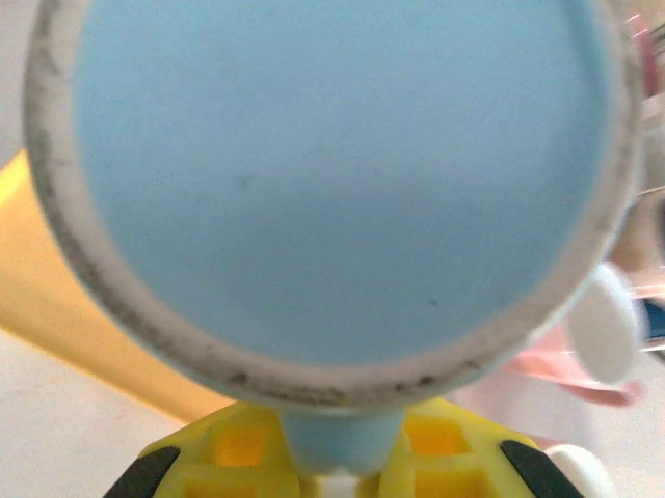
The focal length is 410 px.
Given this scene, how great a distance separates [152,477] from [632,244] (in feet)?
1.204

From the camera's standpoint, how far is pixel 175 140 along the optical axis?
0.048 meters

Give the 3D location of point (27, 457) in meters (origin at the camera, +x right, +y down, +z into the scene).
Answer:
(-0.165, 0.113, 0.219)

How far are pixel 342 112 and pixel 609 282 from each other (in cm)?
30.7

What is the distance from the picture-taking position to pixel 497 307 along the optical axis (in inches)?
1.85

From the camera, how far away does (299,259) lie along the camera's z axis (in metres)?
0.047

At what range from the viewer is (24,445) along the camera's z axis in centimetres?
21.9

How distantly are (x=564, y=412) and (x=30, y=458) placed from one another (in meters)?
0.417

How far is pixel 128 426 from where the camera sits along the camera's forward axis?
0.787ft

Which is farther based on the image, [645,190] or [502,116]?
[645,190]

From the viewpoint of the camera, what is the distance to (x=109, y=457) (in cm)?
23.3

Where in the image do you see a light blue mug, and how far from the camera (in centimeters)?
[333, 176], 4.8 centimeters

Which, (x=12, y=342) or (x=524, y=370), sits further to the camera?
(x=524, y=370)

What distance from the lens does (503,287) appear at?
47 millimetres

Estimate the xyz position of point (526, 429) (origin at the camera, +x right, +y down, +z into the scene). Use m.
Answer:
(0.172, 0.161, 0.360)

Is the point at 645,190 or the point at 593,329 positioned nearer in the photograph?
the point at 593,329

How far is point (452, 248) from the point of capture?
1.87 inches

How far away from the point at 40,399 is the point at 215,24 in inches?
10.09
